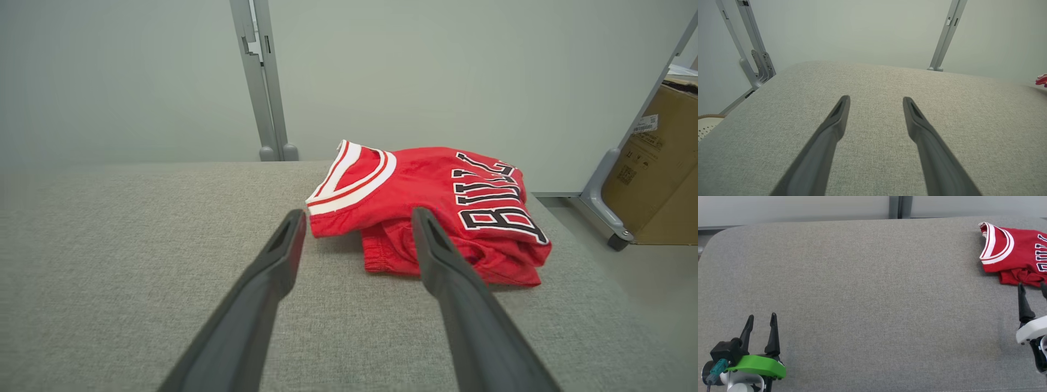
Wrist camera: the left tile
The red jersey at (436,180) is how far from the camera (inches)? It's about 10 inches away.
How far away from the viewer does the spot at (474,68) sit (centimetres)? It's 60 centimetres away.
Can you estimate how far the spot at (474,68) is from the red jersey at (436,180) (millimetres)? It's about 473 millimetres.
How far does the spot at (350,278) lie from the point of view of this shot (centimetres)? The depth is 23 centimetres.
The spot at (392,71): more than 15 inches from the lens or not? Yes
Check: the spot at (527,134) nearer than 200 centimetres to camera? Yes
